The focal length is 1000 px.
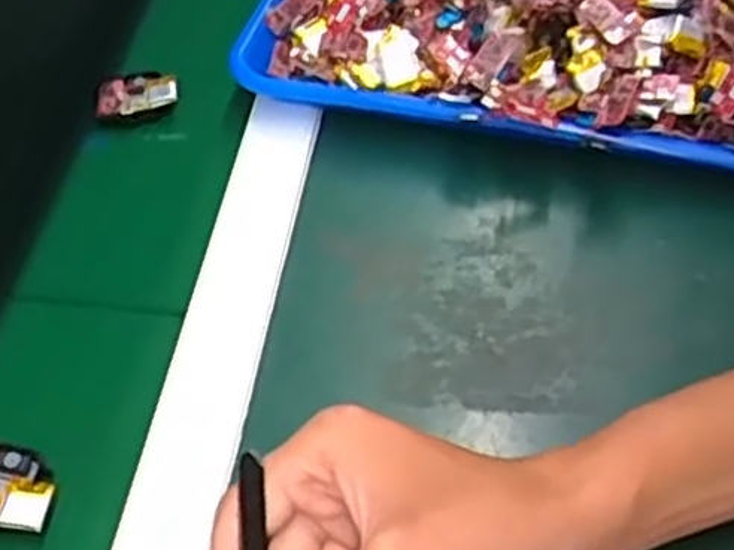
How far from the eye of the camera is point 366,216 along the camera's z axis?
0.53 m

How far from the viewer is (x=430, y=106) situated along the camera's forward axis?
0.53 m

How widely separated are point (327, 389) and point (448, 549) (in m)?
0.15

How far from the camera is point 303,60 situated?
56.2 centimetres

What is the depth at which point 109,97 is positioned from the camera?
22.97 inches

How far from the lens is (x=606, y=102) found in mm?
498

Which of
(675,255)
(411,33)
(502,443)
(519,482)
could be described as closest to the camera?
(519,482)

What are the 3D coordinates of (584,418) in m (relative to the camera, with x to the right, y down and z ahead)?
(0.093, 0.061, 0.436)

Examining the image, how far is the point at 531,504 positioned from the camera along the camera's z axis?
1.081 feet

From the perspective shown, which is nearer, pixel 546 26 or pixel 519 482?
pixel 519 482

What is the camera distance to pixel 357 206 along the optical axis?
0.53 m

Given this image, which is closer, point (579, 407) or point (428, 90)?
point (579, 407)

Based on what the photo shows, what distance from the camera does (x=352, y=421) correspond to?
0.35 metres

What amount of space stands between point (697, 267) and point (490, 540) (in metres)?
0.22

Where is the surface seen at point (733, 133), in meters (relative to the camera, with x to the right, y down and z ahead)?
(0.182, -0.071, 0.498)

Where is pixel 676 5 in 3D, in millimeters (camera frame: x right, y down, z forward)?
(159, -139, 509)

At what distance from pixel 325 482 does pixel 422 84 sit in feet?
0.86

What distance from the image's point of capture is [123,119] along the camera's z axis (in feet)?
1.91

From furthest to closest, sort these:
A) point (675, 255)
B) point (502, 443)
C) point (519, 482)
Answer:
point (675, 255), point (502, 443), point (519, 482)

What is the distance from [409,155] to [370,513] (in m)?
0.27

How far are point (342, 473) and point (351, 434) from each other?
0.047 feet

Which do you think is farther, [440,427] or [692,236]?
[692,236]

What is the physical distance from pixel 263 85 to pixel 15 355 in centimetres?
19.6
